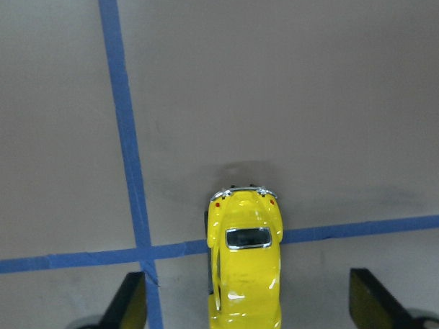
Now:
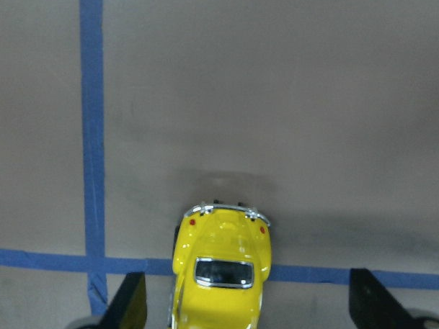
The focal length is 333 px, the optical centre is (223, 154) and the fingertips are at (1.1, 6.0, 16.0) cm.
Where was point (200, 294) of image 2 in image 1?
[233, 256]
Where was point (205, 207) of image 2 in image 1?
[226, 192]
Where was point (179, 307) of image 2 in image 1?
[219, 270]
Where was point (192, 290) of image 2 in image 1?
[226, 254]
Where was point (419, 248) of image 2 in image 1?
[397, 198]
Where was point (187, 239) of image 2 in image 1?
[215, 218]
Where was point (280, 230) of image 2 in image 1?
[286, 201]
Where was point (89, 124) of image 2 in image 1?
[126, 143]
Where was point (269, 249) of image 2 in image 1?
[279, 216]
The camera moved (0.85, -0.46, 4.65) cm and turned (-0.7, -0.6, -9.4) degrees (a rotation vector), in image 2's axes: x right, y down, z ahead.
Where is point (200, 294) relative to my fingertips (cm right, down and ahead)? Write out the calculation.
Match in image 1: (233, 256)
Lens distortion: small
Without the rotation = (233, 256) rotated by (0.7, 0.6, 9.4) degrees = (220, 252)
Disparity in y = 252 - 294 = -42 px
Pixels from centre = 252 - 154 = 98 px
Depth = (focal length * move down - pixels from centre * move ahead) / disparity = (333 * (-0.46) - 98 * 4.65) / (-42) = (-153.18 - 455.7) / (-42) = -608.88 / (-42) = 14.5 cm
Right of the camera = (x - centre x) * depth / focal length = (200 - 223) * 14.5 / 333 = -1.0 cm
Down from the camera = (y - centre y) * depth / focal length = (294 - 154) * 14.5 / 333 = 6.1 cm
From the fingertips = (right, down, depth) - fingertips = (-1.0, 6.1, 14.5) - (1.1, 6.0, 16.0) = (-2.1, 0.1, -1.5) cm
If I closed now, would that point be between the fingertips? maybe
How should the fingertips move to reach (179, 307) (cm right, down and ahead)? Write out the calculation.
Match in image 1: (219, 270)
Lens distortion: small
Without the rotation = (219, 270) rotated by (0.7, 0.6, 9.4) degrees = (204, 264)
Disparity in y = 264 - 307 = -43 px
Pixels from centre = 264 - 154 = 110 px
Depth = (focal length * move down - pixels from centre * move ahead) / disparity = (333 * (-0.46) - 110 * 4.65) / (-43) = (-153.18 - 511.5) / (-43) = -664.68 / (-43) = 15.5 cm
Right of the camera = (x - centre x) * depth / focal length = (179 - 223) * 15.5 / 333 = -2.0 cm
Down from the camera = (y - centre y) * depth / focal length = (307 - 154) * 15.5 / 333 = 7.1 cm
From the fingertips = (right, down, depth) - fingertips = (-2.0, 7.1, 15.5) - (1.1, 6.0, 16.0) = (-3.1, 1.1, -0.5) cm
If I closed now, would that point be between the fingertips? maybe
